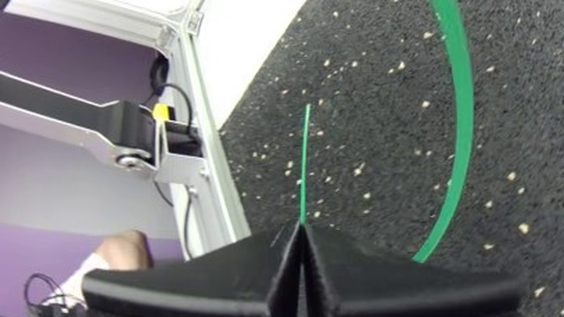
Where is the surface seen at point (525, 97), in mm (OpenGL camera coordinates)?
(148, 36, -147)

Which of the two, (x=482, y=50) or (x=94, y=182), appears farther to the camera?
(x=94, y=182)

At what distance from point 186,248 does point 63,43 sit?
2.086 meters

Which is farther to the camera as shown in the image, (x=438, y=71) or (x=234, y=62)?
(x=234, y=62)

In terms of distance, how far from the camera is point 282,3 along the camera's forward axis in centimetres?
39.0

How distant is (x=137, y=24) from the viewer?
597 mm

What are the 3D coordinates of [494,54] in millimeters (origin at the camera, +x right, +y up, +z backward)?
(139, 67, -165)

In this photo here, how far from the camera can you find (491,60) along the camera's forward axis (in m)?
0.167

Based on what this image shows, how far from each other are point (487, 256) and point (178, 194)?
53.9 centimetres

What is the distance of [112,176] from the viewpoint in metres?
1.481

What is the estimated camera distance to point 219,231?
0.370m

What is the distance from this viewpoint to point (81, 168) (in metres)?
1.383

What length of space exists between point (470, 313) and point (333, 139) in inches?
9.53

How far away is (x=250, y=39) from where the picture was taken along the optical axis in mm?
445

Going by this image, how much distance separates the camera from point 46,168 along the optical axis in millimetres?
1243

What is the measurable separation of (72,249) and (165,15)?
1.187 meters

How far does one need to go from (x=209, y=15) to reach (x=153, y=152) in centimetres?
36.8

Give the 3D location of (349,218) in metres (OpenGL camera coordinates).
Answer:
(0.055, -0.049, -0.249)

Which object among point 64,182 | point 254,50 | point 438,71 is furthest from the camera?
point 64,182

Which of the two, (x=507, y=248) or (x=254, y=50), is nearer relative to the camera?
(x=507, y=248)

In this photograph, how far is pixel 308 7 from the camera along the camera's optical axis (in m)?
0.326

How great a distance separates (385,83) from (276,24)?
0.706ft

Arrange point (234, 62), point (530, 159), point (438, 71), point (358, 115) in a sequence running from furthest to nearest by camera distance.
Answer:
point (234, 62) > point (358, 115) > point (438, 71) > point (530, 159)
